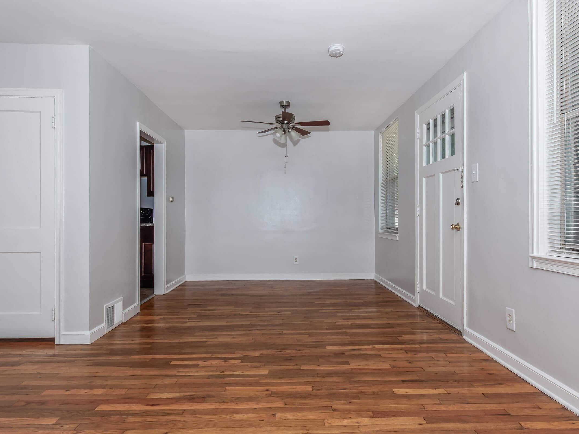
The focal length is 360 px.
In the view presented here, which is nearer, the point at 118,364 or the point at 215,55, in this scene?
the point at 118,364

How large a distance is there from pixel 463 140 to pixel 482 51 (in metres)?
0.69

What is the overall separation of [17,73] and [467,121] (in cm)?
382

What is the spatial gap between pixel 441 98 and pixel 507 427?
2.87 metres

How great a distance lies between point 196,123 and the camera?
552cm

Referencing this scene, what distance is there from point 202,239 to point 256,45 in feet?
12.1

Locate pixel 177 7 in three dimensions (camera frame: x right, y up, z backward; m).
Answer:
(-0.78, 1.45, -2.45)

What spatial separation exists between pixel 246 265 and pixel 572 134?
4.79 metres

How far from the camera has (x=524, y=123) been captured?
2.31 meters

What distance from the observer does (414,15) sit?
258 cm

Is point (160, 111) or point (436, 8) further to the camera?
point (160, 111)

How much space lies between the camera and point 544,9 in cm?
217

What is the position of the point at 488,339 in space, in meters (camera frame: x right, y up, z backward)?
(1.51, -0.93, -2.72)

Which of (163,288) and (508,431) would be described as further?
(163,288)

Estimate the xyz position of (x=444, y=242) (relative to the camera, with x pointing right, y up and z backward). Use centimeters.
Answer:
(151, -24, -348)

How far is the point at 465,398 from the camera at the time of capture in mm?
2065

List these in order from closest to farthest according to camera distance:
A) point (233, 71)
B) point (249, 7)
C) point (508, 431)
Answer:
point (508, 431)
point (249, 7)
point (233, 71)

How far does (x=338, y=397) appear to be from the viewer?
6.83 feet

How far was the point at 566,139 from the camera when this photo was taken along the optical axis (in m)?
2.04

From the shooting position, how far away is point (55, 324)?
2983 millimetres

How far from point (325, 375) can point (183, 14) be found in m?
2.71

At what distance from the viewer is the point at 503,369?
8.06 ft

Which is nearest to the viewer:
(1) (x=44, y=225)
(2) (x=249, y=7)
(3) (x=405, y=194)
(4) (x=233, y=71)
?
(2) (x=249, y=7)
